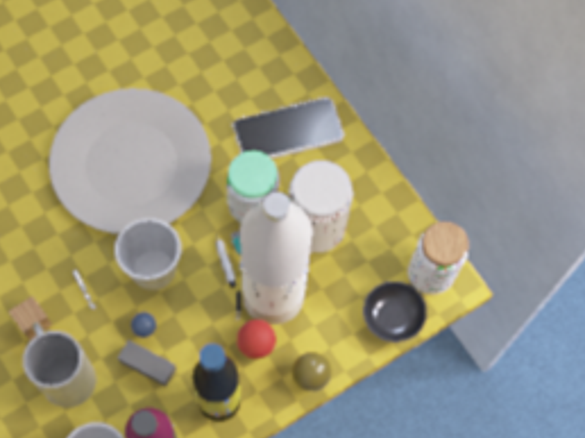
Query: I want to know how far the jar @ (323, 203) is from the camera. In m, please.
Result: 1.32 m
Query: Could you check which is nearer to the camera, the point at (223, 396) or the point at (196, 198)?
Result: the point at (223, 396)
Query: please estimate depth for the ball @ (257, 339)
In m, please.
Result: 1.32 m
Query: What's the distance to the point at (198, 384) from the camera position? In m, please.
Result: 1.20 m
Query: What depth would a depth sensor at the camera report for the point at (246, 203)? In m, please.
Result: 1.38 m
